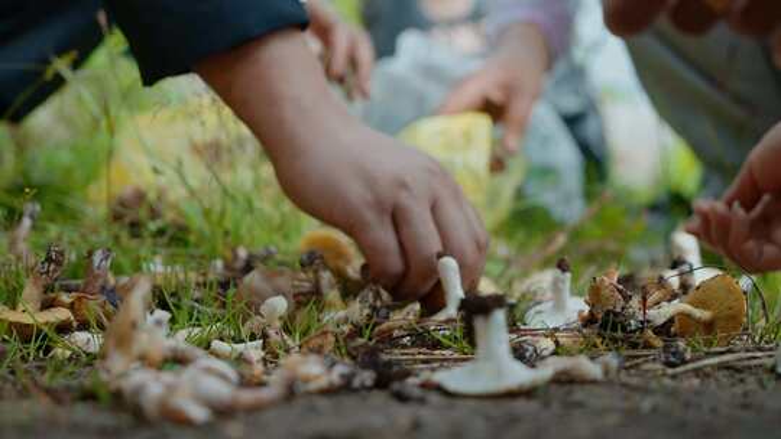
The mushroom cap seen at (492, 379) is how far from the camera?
62.4 cm, roughly.

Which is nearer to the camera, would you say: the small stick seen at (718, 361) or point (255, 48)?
I'd say the small stick seen at (718, 361).

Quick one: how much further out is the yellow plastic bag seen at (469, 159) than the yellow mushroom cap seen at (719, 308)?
Roughly 57.5 cm farther from the camera.

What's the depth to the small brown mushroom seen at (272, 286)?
Roughly 84.5 cm from the viewpoint.

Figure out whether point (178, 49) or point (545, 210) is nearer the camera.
Point (178, 49).

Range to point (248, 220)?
The camera is 108.6 cm from point (248, 220).

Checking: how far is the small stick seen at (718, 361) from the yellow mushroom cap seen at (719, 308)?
That's roughly 8.4 cm.

